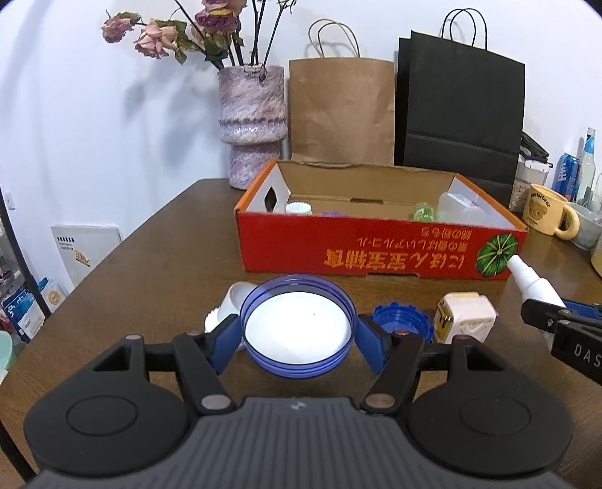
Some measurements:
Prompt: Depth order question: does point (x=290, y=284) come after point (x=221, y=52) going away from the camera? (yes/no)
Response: no

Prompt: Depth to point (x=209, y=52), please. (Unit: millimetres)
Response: 389

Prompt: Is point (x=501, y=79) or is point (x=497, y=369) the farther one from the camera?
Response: point (x=501, y=79)

